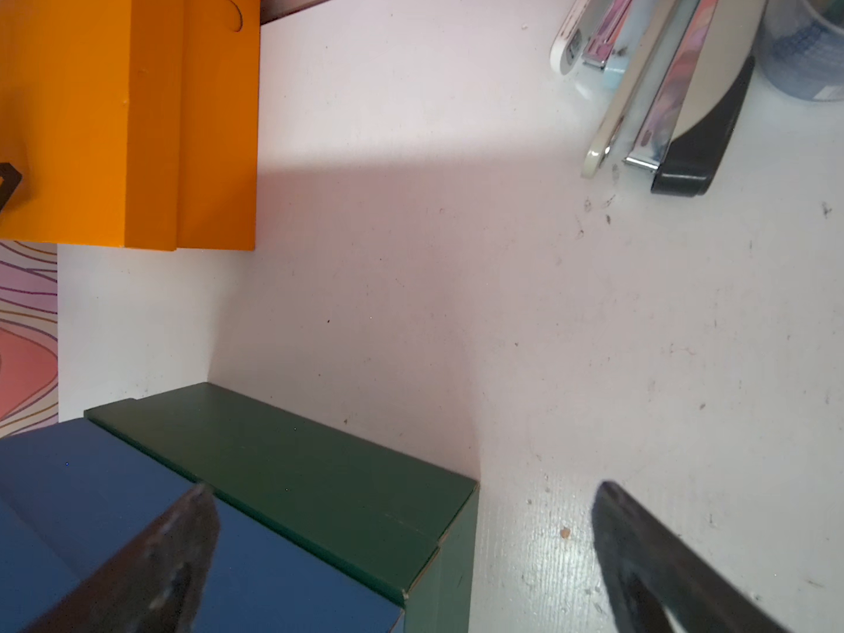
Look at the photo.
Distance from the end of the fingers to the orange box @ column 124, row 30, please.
38.5 cm

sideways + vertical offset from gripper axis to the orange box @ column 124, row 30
left 22.5 cm, up 11.5 cm

